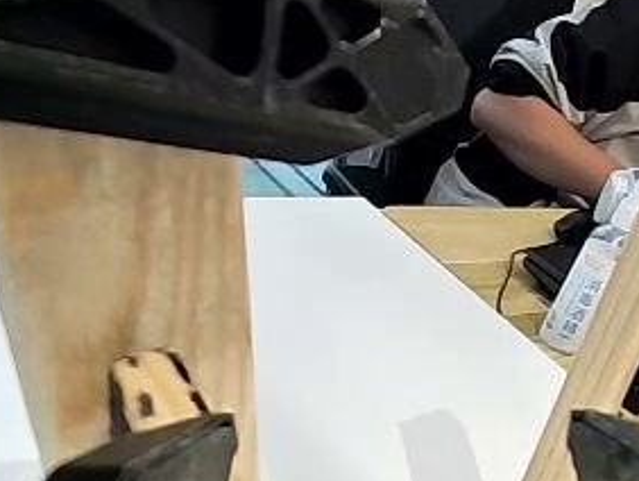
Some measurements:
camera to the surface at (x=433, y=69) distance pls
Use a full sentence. Measured from the camera, the surface at (x=433, y=69) is 9.6 cm away.
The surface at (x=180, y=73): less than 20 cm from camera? yes
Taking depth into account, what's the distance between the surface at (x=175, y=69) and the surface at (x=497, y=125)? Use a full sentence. distance from the surface at (x=175, y=69) to the surface at (x=497, y=125) is roughly 96.5 cm
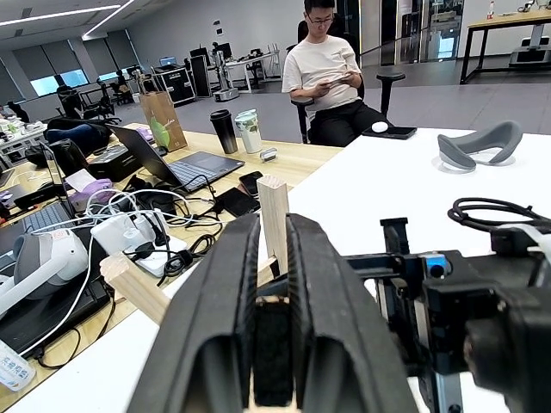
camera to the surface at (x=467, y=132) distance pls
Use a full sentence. Measured from the camera, the surface at (x=467, y=132) is 74.2 cm away.
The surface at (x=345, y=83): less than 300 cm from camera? yes
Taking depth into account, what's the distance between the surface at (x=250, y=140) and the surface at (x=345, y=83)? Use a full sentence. distance from the surface at (x=250, y=140) to the surface at (x=345, y=83) is roughly 94.9 cm
